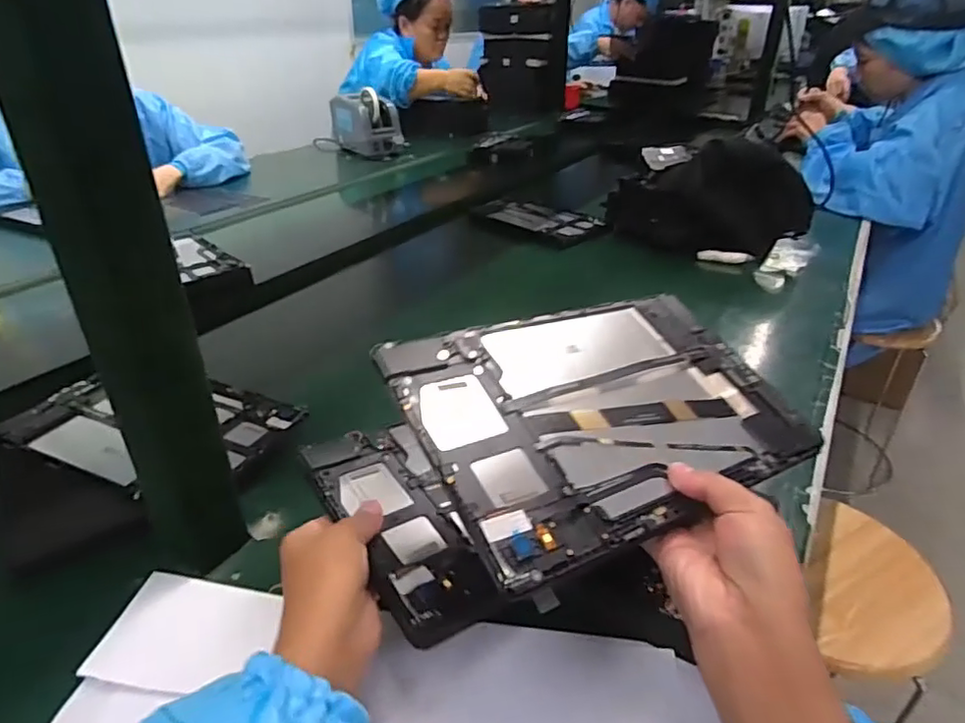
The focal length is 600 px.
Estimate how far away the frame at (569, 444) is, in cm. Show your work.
Edge pixels: (472, 546), (771, 387)
Actual size ≈ 19.5 cm
Apparent size = √((771 − 472)² + (546 − 387)²) = 339 px
Distance = focal length × actual size ÷ apparent size = 600 × 19.5 ÷ 339 = 34.5 cm
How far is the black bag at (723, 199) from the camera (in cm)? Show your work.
Edge pixels: (609, 195), (813, 214)
Actual size ≈ 32.2 cm
Apparent size = √((813 − 609)² + (214 − 195)²) = 205 px
Distance = focal length × actual size ÷ apparent size = 600 × 32.2 ÷ 205 = 94.2 cm
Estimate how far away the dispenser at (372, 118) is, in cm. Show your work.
Edge pixels: (331, 124), (401, 124)
Actual size ≈ 17.7 cm
Apparent size = 401 − 331 = 70 px
Distance = focal length × actual size ÷ apparent size = 600 × 17.7 ÷ 70 = 151.7 cm
